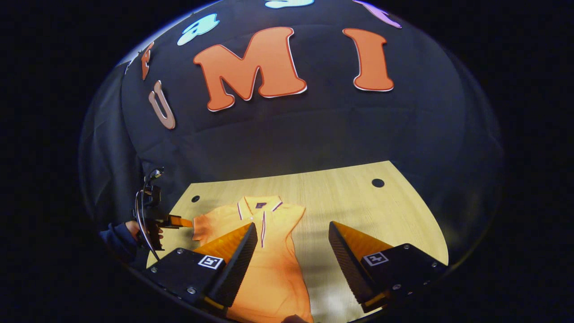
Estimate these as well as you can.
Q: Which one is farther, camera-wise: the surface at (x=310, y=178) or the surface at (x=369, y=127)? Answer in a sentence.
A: Between the surface at (x=369, y=127) and the surface at (x=310, y=178), the one that lies farther from the camera is the surface at (x=310, y=178).
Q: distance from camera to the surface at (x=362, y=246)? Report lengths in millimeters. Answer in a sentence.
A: The surface at (x=362, y=246) has a depth from the camera of 84 millimetres.
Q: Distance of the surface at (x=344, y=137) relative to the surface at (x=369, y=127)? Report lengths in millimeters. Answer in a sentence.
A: From the surface at (x=369, y=127) to the surface at (x=344, y=137) it is 105 millimetres.
